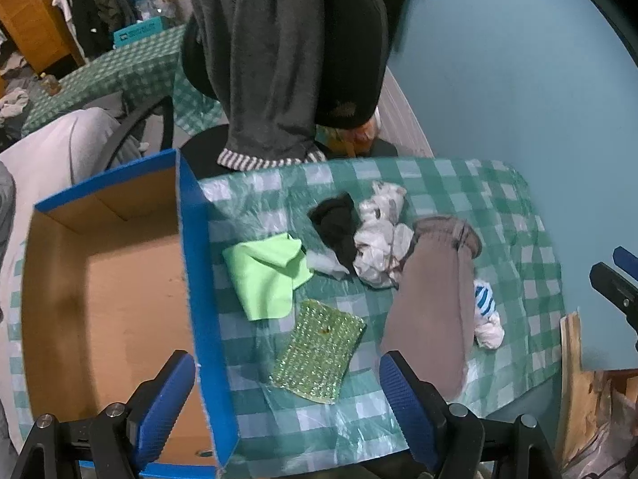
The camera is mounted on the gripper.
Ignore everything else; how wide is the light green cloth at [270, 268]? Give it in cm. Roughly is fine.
9 centimetres.

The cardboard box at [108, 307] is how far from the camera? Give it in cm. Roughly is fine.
32 centimetres.

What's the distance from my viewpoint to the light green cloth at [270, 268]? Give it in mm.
320 millimetres.

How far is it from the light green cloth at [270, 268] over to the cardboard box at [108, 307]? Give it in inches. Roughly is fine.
9 inches.

